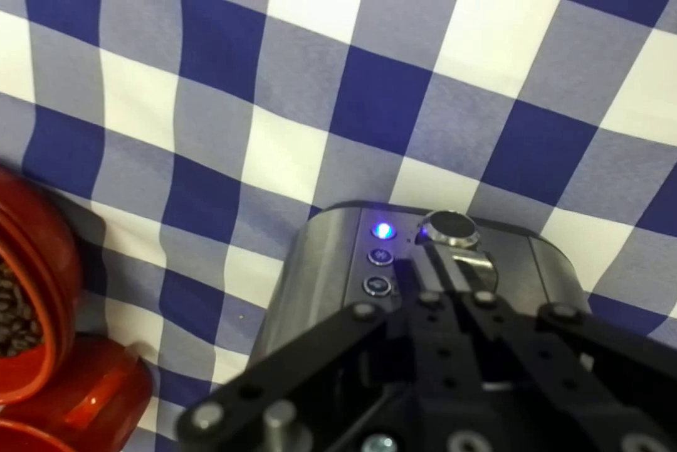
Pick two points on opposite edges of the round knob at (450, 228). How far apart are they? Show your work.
Real span ≈ 2.3 cm
Edge pixels: (422, 221), (479, 235)
Span in the image = sqrt((479 - 422)^2 + (235 - 221)^2) = 59 px
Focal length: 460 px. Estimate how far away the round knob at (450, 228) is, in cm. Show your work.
Depth = focal length * real span / span in the image = 460 * 2.3 / 59 = 17.9 cm
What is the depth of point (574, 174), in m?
0.219
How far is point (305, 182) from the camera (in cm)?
24.4
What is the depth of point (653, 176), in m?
0.214
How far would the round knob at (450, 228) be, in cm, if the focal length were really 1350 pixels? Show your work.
Depth = focal length * real span / span in the image = 1350 * 2.3 / 59 = 52.6 cm
